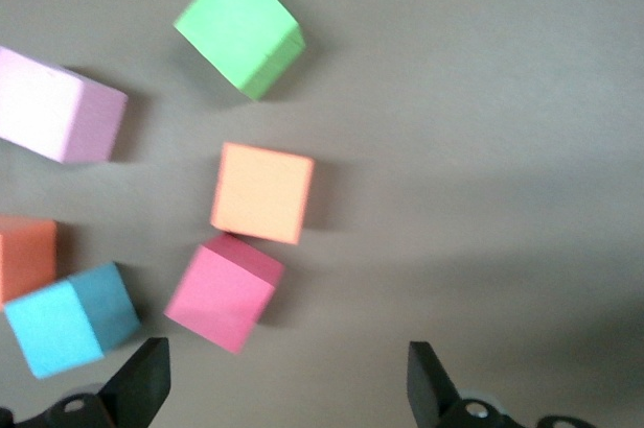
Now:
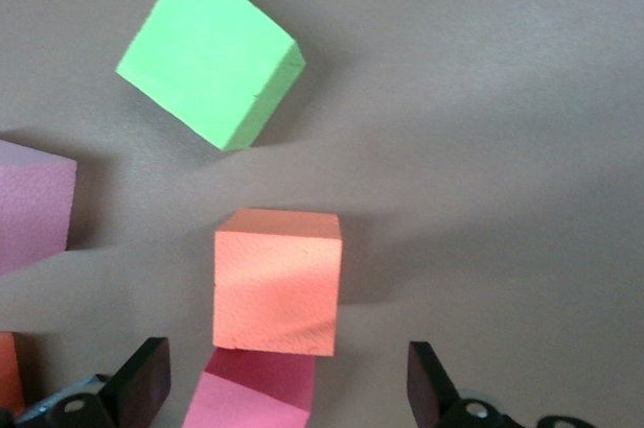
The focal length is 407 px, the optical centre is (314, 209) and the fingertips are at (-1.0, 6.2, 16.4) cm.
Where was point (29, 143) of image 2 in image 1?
[94, 77]
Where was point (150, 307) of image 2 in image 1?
[164, 213]
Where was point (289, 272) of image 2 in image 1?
[272, 179]
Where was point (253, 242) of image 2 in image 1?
[251, 155]
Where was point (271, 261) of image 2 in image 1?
[261, 169]
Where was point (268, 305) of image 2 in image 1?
[254, 200]
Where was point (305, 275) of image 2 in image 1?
[283, 182]
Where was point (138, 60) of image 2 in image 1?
[190, 19]
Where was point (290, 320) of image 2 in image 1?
[268, 213]
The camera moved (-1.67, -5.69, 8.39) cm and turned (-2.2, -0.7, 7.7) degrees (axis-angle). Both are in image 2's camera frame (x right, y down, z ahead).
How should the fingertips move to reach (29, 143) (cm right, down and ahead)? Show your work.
Match in image 1: (94, 77)
Lens distortion: small
Corrected for the turn = (94, 77) rotated by (2.2, 0.7, -7.7) degrees = (81, 91)
Disparity in x = 81 - 29 = 52 px
Pixels from centre = 81 - 314 = -233 px
Depth = (focal length * move right - pixels from centre * move ahead) / disparity = (407 * (-1.67) - (-233) * 8.39) / 52 = (-679.69 - (-1954.87)) / 52 = 1275.18 / 52 = 24.5 cm
Right of the camera ≈ -17.4 cm
Down from the camera ≈ -4.0 cm
From the fingertips = (right, down, depth) - fingertips = (-17.4, -4.0, 24.5) - (-1.0, 6.2, 16.4) = (-16.4, -10.2, 8.1) cm
Between the fingers? no
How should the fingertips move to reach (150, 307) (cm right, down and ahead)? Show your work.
Match in image 1: (164, 213)
Lens distortion: small
Corrected for the turn = (164, 213) rotated by (2.2, 0.7, -7.7) degrees = (171, 217)
Disparity in y = 217 - 307 = -90 px
Pixels from centre = 217 - 209 = 8 px
Depth = (focal length * move down - pixels from centre * move ahead) / disparity = (407 * (-5.69) - 8 * 8.39) / (-90) = (-2315.83 - 67.12) / (-90) = -2382.95 / (-90) = 26.5 cm
Right of the camera ≈ -10.9 cm
Down from the camera ≈ 6.5 cm
From the fingertips = (right, down, depth) - fingertips = (-10.9, 6.5, 26.5) - (-1.0, 6.2, 16.4) = (-9.9, 0.3, 10.1) cm
Between the fingers? no
